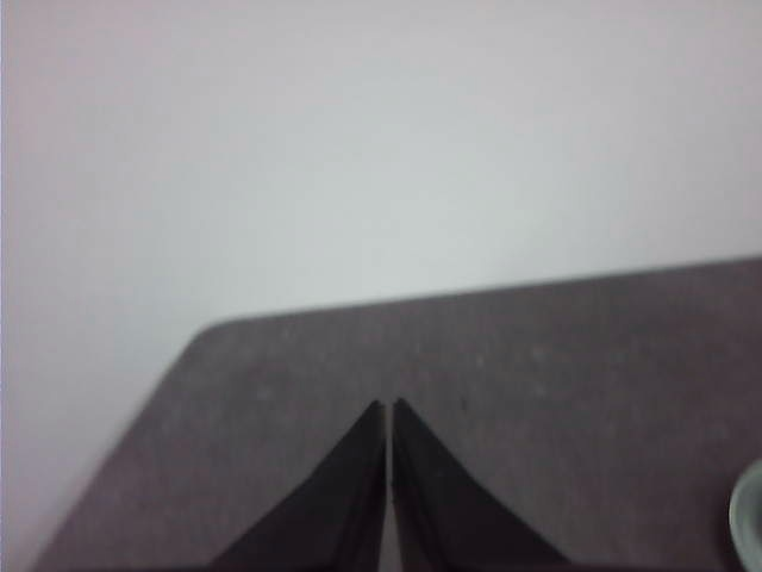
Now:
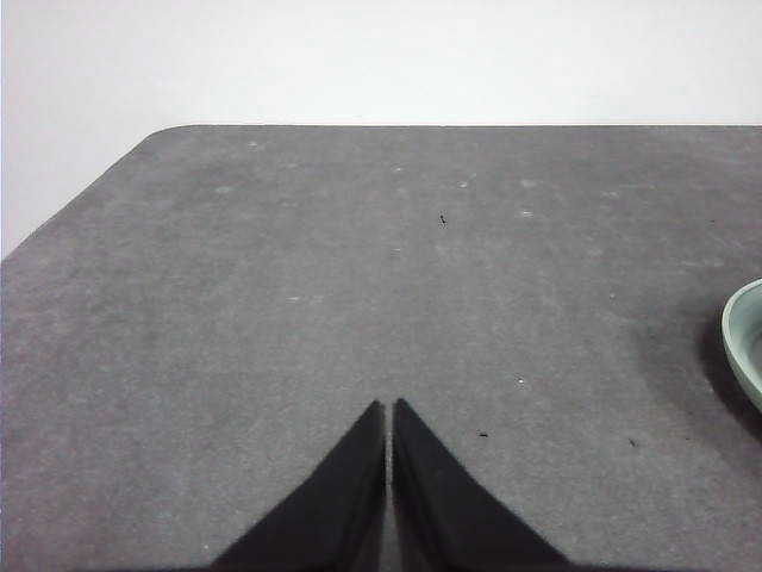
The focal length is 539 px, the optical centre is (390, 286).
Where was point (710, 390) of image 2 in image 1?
out of view
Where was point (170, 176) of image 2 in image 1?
[217, 383]
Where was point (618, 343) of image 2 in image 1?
[639, 544]
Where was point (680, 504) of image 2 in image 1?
out of view
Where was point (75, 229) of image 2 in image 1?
[139, 455]
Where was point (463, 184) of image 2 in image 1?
[479, 361]
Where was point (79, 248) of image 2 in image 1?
[143, 478]
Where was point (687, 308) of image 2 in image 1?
[700, 492]
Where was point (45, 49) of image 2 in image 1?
[104, 275]
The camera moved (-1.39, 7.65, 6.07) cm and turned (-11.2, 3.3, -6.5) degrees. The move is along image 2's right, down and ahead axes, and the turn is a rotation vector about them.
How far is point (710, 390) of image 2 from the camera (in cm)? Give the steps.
In image 1: out of view, so can't triangulate
Estimated depth ~ 29.7 cm
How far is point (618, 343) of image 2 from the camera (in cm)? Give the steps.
In image 1: (639, 544)
Lens distortion: small
With the camera's turn undone = (639, 544) rotated by (11.2, -3.3, 6.5) degrees = (564, 442)
Parallax in y = 442 - 343 = 99 px
Pixels from centre = 442 - 286 = 156 px
Depth = (focal length * move down - pixels from centre * move ahead) / parallax = (539 * 7.65 - 156 * 6.07) / 99 = (4123.35 - 946.92) / 99 = 3176.43 / 99 = 32.1 cm
